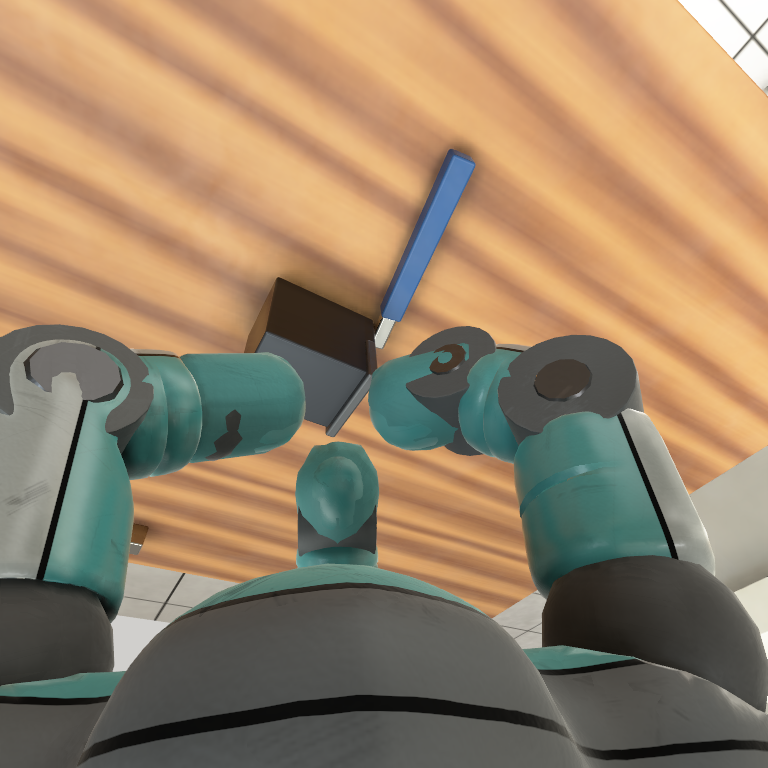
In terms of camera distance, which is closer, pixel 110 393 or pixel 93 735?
pixel 93 735

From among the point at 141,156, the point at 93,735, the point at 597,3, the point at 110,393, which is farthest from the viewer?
the point at 141,156

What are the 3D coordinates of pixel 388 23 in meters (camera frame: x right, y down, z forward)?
(0.002, -0.189, 0.246)

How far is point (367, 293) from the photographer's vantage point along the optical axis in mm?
351

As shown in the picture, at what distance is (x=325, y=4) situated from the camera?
0.784ft

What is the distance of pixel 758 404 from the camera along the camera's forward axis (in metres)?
0.464

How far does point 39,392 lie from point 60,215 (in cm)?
30.1

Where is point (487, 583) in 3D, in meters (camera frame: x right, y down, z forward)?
(0.150, 0.289, 0.679)

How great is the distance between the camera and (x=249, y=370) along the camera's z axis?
9.6cm

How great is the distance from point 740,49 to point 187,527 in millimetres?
1356

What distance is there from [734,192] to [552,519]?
36.4 cm

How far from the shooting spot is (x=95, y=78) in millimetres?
252

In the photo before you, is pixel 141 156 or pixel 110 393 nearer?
pixel 110 393

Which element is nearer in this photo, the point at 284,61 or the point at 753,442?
the point at 284,61

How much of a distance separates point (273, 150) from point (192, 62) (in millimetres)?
57

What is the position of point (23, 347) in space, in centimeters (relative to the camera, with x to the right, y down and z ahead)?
(-5.4, -0.5, 7.0)

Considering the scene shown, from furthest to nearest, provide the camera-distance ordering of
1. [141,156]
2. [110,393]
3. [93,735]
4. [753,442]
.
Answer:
1. [753,442]
2. [141,156]
3. [110,393]
4. [93,735]

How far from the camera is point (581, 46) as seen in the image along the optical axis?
258mm

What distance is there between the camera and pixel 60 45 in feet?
0.795

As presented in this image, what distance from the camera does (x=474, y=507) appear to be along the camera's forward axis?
1.799 ft

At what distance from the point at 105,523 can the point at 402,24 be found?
0.282 m

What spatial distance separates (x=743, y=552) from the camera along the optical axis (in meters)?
0.753

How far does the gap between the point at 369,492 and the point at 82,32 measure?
0.925 feet
